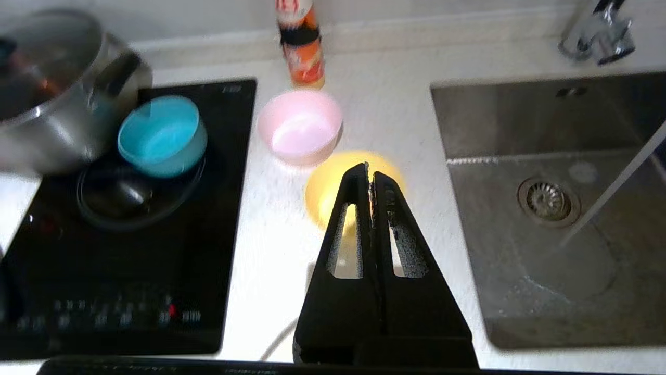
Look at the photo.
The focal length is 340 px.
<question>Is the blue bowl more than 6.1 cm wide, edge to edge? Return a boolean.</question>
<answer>True</answer>
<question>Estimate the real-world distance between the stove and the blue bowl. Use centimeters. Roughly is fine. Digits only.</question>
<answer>18</answer>
